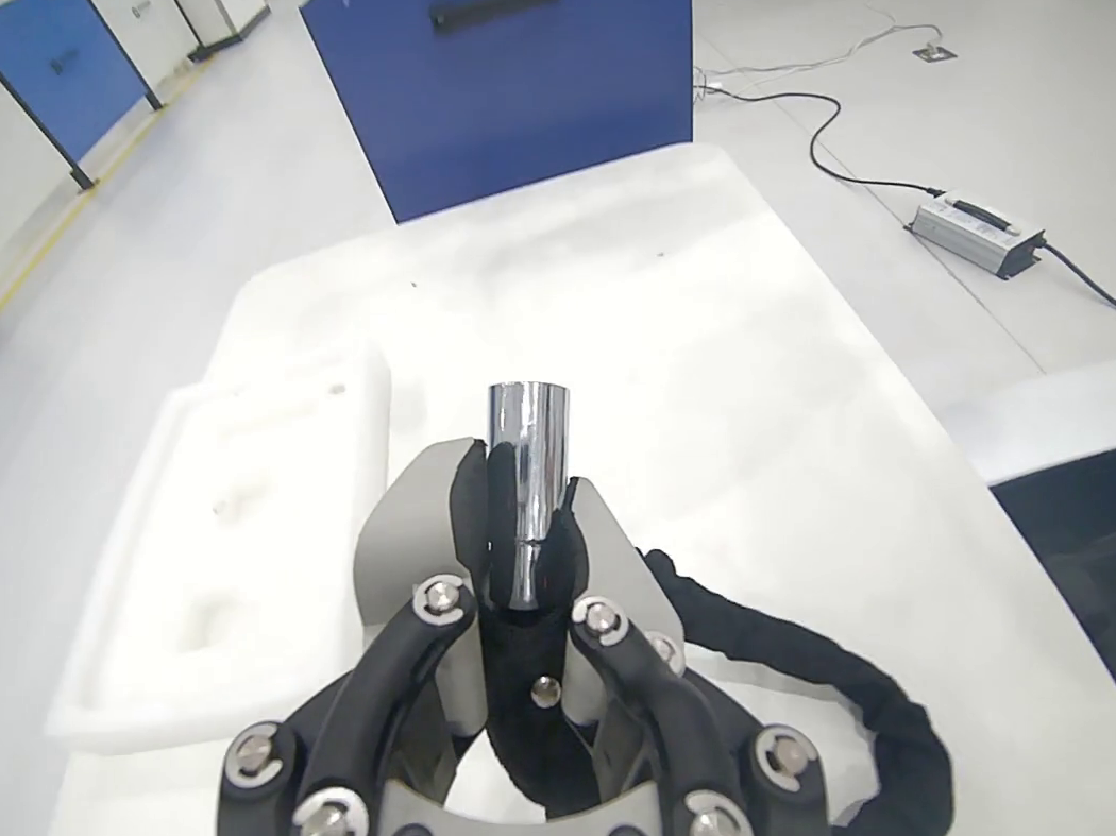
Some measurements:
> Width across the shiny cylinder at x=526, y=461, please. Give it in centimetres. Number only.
1.7
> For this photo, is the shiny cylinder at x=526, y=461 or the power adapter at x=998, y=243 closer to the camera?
shiny cylinder
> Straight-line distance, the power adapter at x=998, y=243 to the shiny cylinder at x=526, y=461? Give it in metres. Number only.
1.538
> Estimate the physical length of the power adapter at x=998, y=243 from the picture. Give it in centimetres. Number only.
28.8
